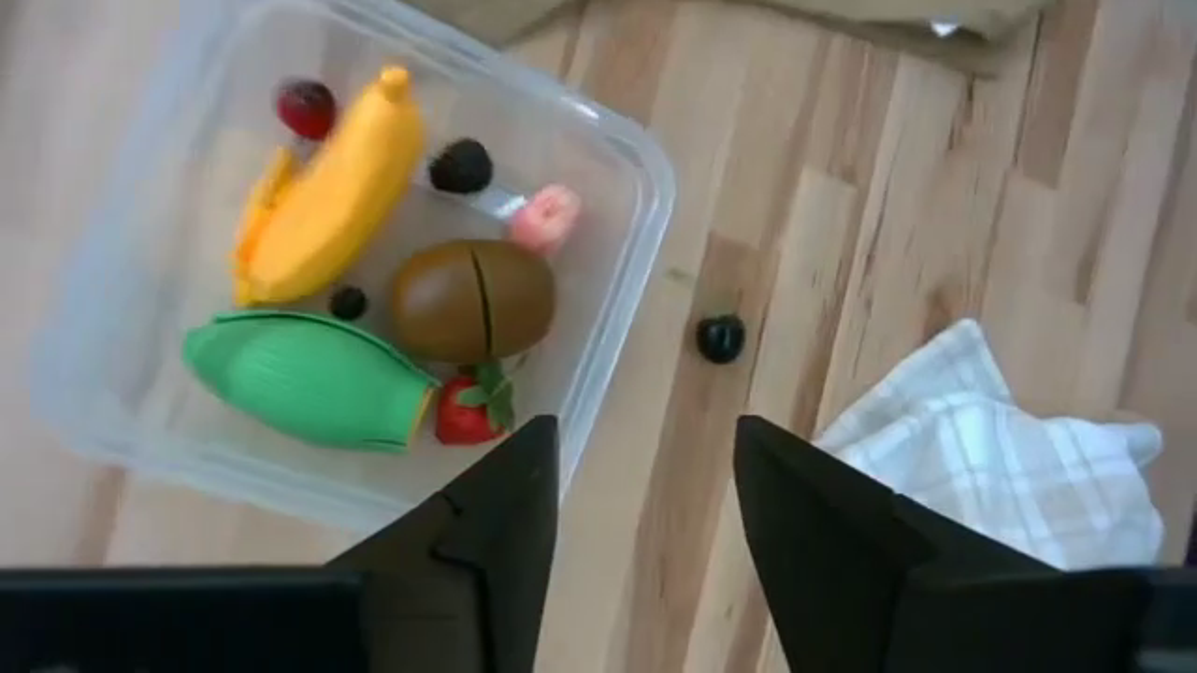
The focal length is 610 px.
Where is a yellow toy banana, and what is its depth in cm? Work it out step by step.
Location: (322, 204)
Opposite edges: (245, 305), (408, 79)
Span in pixels = √((408 − 245)² + (305 − 79)²) = 279 px
Physical span ≈ 10.4 cm
Distance from the camera = focal length × physical span / span in pixels = 610 × 10.4 / 279 = 22.7 cm
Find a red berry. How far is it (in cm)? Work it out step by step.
Location: (305, 103)
Opposite edges: (294, 131), (318, 82)
Span in pixels = √((318 − 294)² + (131 − 82)²) = 55 px
Physical span ≈ 2.1 cm
Distance from the camera = focal length × physical span / span in pixels = 610 × 2.1 / 55 = 23.3 cm
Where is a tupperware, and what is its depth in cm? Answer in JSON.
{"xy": [122, 400], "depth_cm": 23.9}
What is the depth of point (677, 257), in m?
0.303
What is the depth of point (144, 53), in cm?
23.5
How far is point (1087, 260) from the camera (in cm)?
38.1
